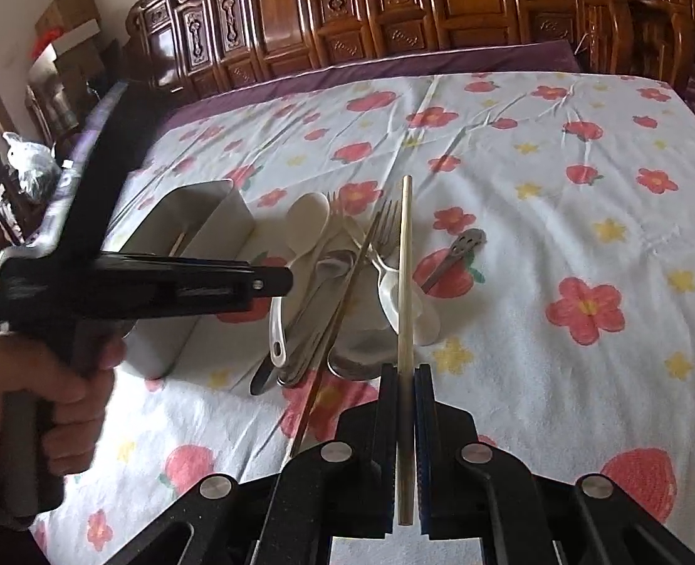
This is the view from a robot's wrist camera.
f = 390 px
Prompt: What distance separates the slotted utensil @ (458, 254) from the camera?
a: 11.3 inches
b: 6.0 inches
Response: a

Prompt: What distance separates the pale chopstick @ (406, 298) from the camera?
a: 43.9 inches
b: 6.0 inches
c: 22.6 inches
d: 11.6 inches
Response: b

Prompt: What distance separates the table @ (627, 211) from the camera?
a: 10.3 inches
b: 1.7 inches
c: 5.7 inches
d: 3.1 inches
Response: a

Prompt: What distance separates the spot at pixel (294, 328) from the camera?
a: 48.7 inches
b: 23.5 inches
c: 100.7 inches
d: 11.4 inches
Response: d

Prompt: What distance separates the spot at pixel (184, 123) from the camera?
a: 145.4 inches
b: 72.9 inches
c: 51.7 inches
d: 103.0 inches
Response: c

